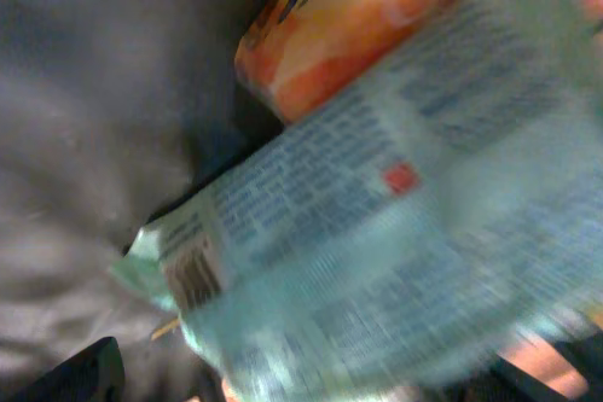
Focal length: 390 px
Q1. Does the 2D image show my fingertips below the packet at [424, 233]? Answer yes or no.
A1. yes

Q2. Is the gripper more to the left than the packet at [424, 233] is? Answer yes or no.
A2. yes

